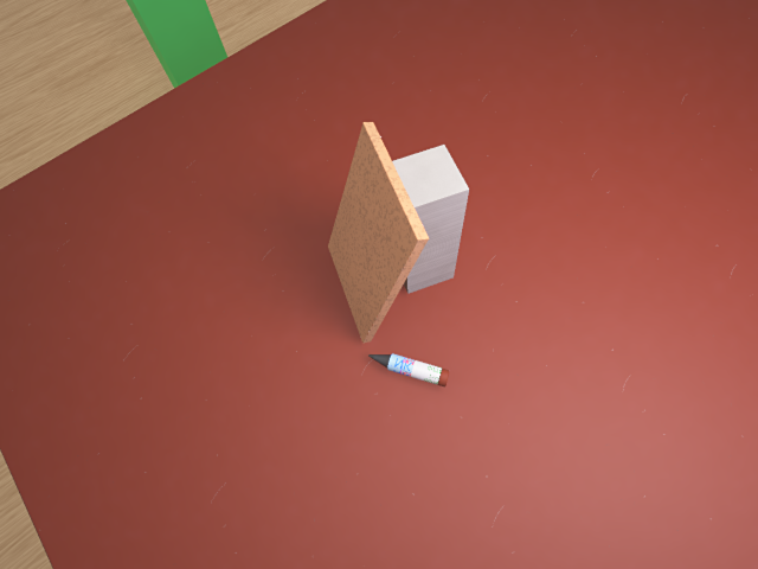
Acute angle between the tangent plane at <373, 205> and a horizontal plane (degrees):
71
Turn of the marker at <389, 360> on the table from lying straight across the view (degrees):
18
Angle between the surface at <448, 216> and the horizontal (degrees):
90
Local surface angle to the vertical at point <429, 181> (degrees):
90
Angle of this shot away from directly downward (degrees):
26
